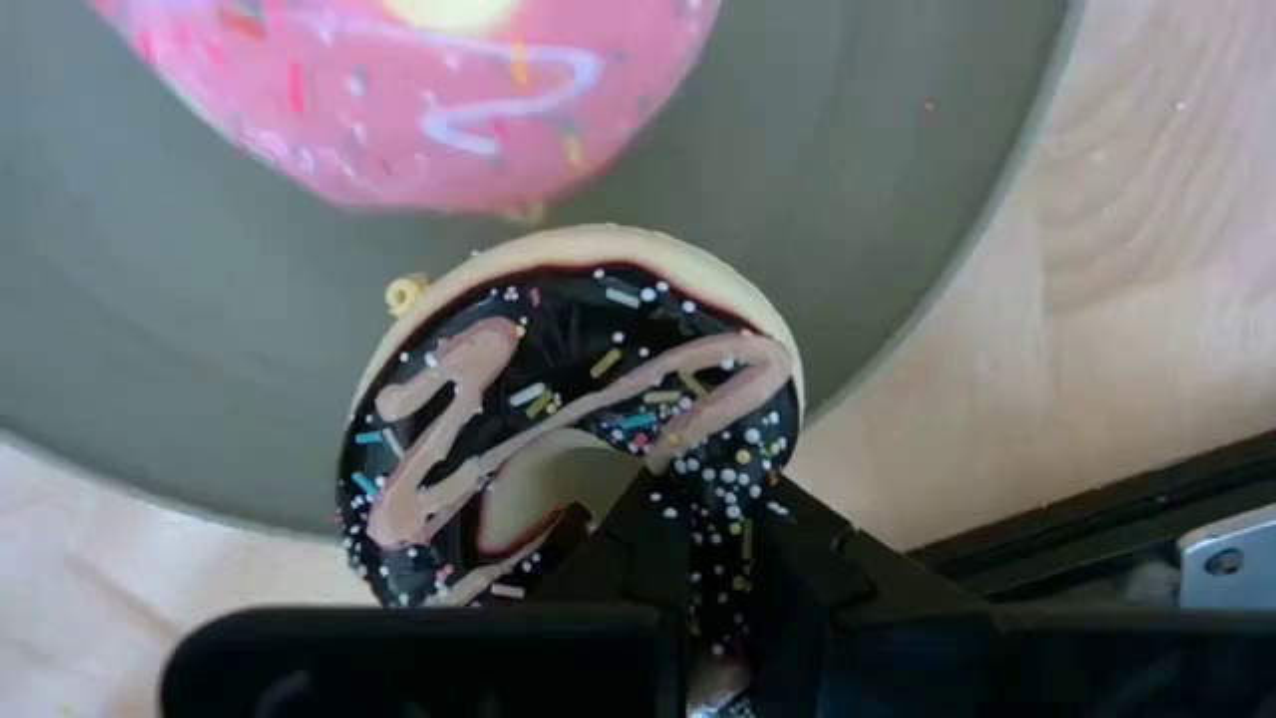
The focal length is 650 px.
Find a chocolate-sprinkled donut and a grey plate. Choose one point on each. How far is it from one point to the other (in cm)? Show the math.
Chocolate-sprinkled donut: pixel (587, 348), depth ≈ 8.4 cm
Grey plate: pixel (192, 282), depth ≈ 11.8 cm
Gap across the image ≈ 7.7 cm
Depth gap = 11.8 - 8.4 = 3.4 cm
Straight-line distance = √(gap across the image² + depth gap²) = √(7.7² + 3.4²) = 8.4 cm
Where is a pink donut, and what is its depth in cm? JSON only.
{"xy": [413, 102], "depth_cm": 10.7}
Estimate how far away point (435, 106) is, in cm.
10.8
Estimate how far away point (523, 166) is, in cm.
11.5
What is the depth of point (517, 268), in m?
0.084
